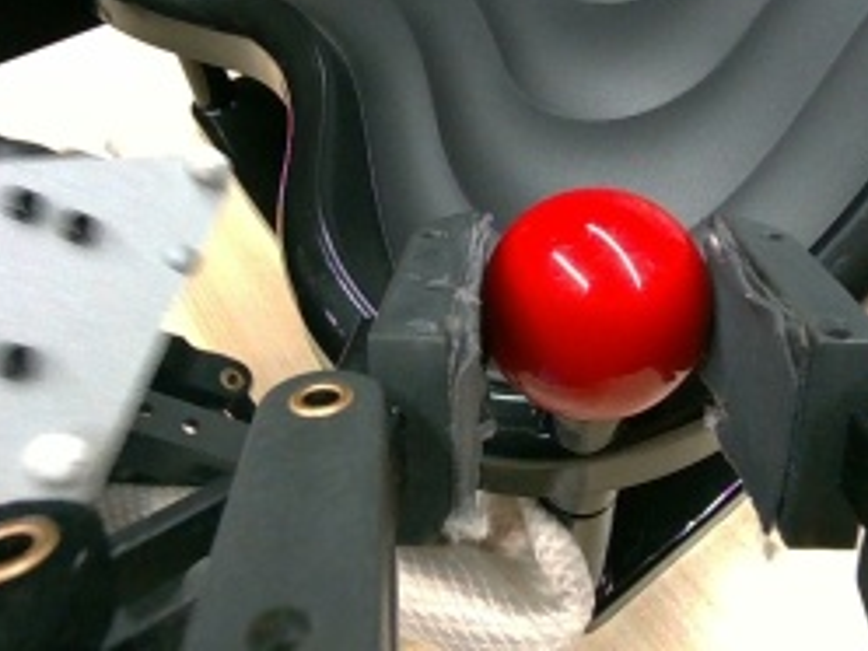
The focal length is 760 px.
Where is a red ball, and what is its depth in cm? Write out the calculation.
Location: (596, 274)
Opposite edges: (596, 190), (596, 418)
Apparent size = 418 - 190 = 228 px
Actual size ≈ 2.8 cm
Depth = focal length × actual size / apparent size = 760 × 2.8 / 228 = 9.3 cm
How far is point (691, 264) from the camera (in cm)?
9.5
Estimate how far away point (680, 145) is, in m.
0.147
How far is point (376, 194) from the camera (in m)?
0.166
